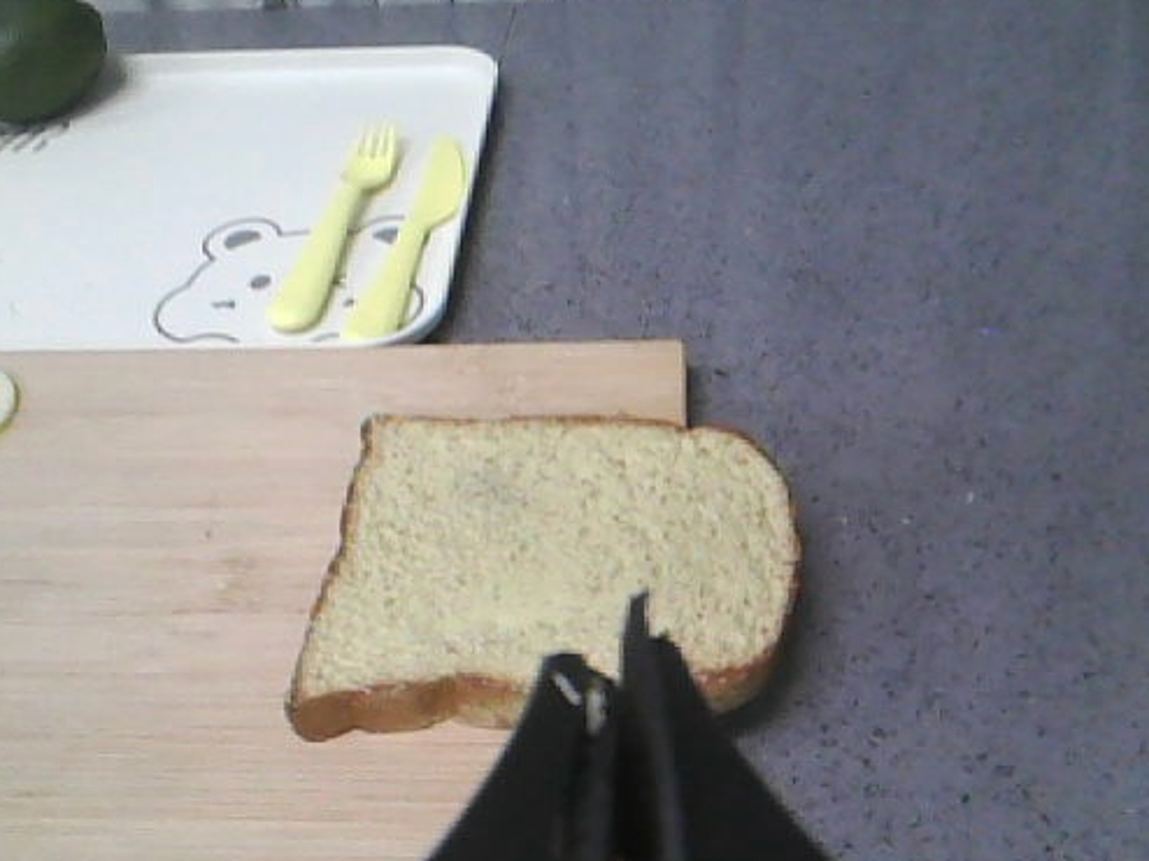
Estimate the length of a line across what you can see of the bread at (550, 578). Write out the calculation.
True size ≈ 13.9 cm
Edges: (326, 578), (794, 578)
Size in the image = 794 − 326 = 468 px
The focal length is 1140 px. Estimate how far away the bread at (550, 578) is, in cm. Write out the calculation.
Distance = focal length × true size ÷ size in the image = 1140 × 13.9 ÷ 468 = 33.9 cm
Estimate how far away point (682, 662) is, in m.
0.110
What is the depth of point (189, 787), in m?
0.315
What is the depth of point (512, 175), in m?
0.566
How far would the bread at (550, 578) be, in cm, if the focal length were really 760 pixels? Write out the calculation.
Distance = focal length × true size ÷ size in the image = 760 × 13.9 ÷ 468 = 22.6 cm
